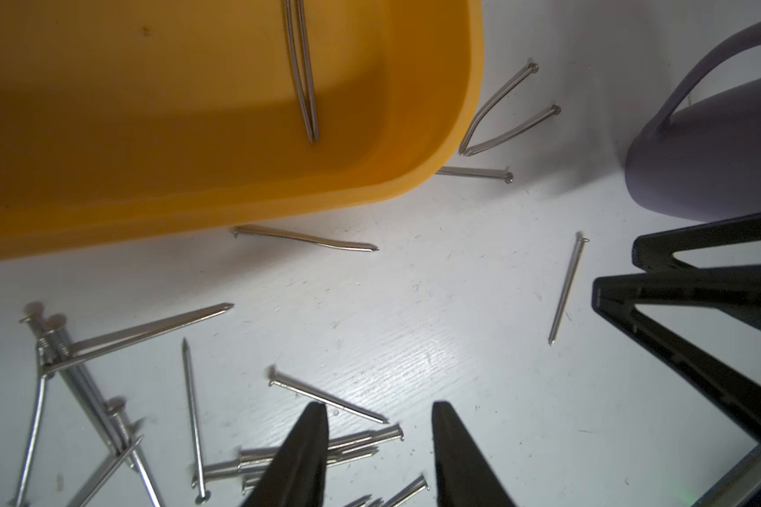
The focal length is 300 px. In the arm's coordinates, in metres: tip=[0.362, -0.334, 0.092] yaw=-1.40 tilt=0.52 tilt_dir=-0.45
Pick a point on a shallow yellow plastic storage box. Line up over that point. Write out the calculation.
Shallow yellow plastic storage box: at (135, 130)
Where the gripper would land: (341, 334)
Offset right in the image ≈ -0.091 m
Offset up in the image ≈ 0.096 m
Image right, in the arm's axes = (cos(yaw), sin(yaw)) = (cos(-1.40), sin(-1.40)) = (0.170, -0.985)
Image up, in the arm's axes = (-sin(yaw), cos(yaw)) = (0.985, 0.170)
Move = offset right × image right + offset up × image up = -0.091 × (0.170, -0.985) + 0.096 × (0.985, 0.170) = (0.079, 0.106) m
New position = tip + move = (0.362, -0.334) + (0.079, 0.106) = (0.441, -0.228) m
Distance to move = √(0.079² + 0.106²) = 0.132 m
Lined up already (within 0.02 m)? 0.132 ≥ 0.02, so no
